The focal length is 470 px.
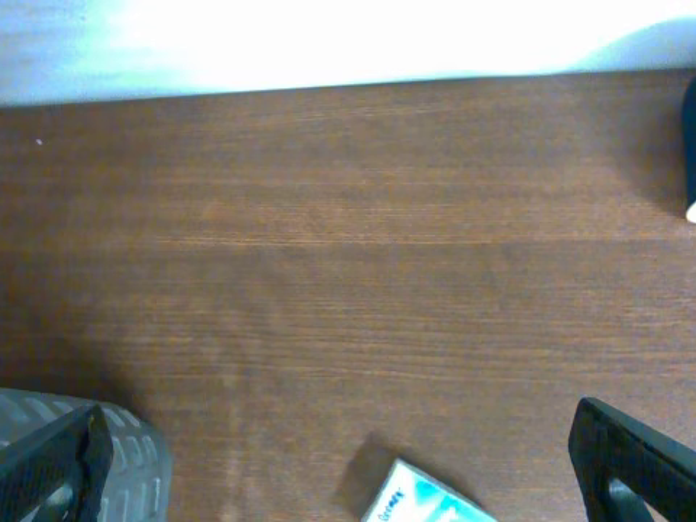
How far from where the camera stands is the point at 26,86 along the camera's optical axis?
1.439 feet

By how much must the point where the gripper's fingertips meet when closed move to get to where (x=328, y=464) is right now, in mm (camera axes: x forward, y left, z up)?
(241, 12, -112)

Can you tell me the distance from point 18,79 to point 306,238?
31.3cm

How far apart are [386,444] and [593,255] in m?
0.210

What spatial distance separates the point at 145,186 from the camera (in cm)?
41.6

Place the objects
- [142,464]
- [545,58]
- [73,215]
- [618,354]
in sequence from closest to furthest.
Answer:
1. [142,464]
2. [618,354]
3. [545,58]
4. [73,215]

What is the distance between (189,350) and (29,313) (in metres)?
0.149

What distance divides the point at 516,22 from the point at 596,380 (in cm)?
26.8

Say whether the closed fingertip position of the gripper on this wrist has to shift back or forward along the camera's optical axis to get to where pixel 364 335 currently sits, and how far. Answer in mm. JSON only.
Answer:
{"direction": "forward", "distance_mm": 264}

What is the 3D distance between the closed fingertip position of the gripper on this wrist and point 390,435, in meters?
0.261

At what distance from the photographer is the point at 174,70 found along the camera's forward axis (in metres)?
0.413

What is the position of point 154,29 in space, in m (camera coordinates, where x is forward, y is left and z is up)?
(0.369, 0.154, 0.183)

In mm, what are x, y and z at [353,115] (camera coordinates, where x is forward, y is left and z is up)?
(413, -4, 128)

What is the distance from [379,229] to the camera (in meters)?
0.382

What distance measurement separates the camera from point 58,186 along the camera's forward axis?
0.427 meters

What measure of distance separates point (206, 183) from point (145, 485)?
0.240 m

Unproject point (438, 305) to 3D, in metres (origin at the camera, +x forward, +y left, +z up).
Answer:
(0.360, -0.069, -0.034)

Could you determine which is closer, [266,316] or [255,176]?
[266,316]

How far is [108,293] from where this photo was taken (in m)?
0.392

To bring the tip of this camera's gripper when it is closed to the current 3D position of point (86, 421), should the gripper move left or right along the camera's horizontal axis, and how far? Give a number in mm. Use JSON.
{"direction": "left", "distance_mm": 48}

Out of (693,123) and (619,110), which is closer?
(693,123)

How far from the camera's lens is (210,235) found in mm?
396

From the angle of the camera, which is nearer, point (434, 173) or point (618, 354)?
point (618, 354)

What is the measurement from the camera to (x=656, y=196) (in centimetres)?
36.5

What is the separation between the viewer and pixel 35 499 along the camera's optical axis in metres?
0.075

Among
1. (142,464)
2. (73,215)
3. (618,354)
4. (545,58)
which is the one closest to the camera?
(142,464)

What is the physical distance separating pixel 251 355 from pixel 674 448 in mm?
321
